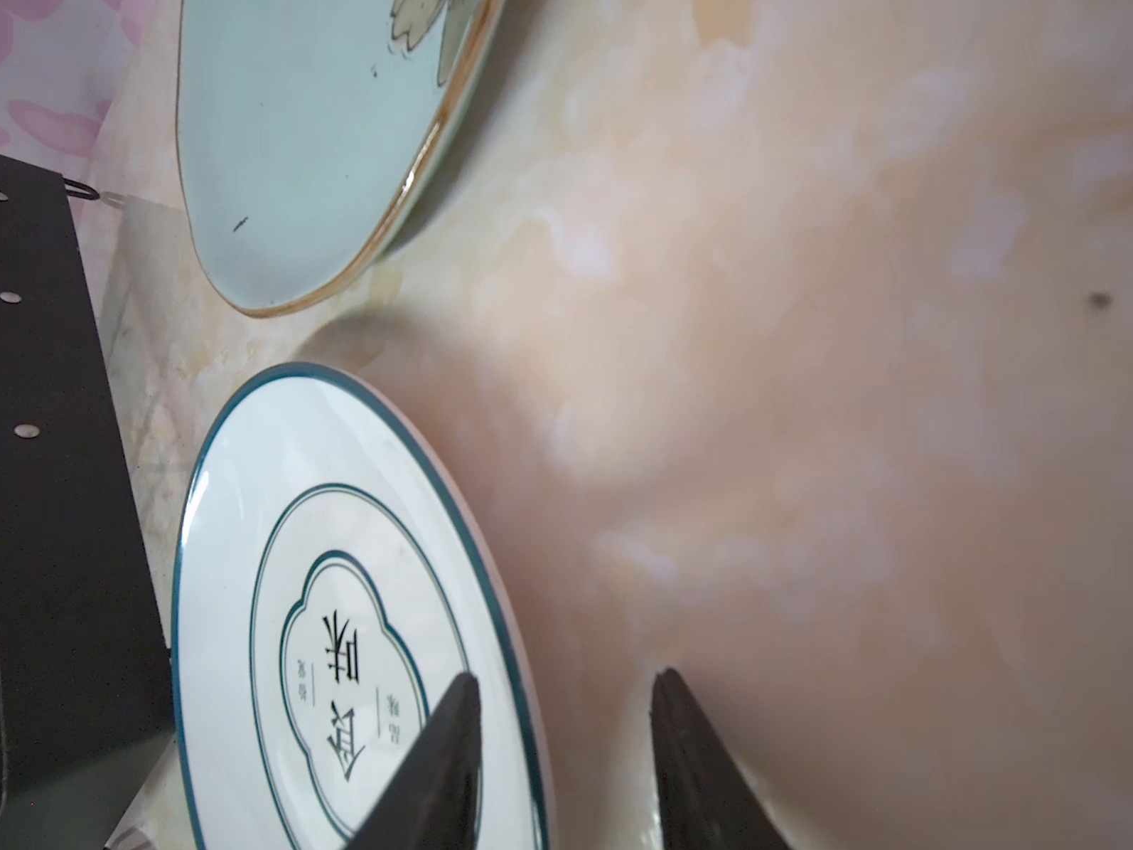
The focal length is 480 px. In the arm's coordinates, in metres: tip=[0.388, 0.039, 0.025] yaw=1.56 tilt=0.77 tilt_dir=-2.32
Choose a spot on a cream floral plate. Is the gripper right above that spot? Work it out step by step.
Cream floral plate: pixel (320, 89)
Going straight down, the gripper lands at: (610, 663)
Offset right in the image ≈ -0.112 m
Offset up in the image ≈ 0.165 m
Image right, in the arm's axes = (cos(yaw), sin(yaw)) = (cos(1.56), sin(1.56)) = (0.011, 1.000)
Image up, in the arm's axes = (-sin(yaw), cos(yaw)) = (-1.000, 0.011)
Move = offset right × image right + offset up × image up = -0.112 × (0.011, 1.000) + 0.165 × (-1.000, 0.011) = (-0.166, -0.110) m
Goal = tip + move = (0.388, 0.039) + (-0.166, -0.110) = (0.222, -0.071) m
Length of the move = √((-0.166)² + (-0.110)²) = 0.199 m
Lined up (within 0.02 m)? 0.199 ≥ 0.02, so no
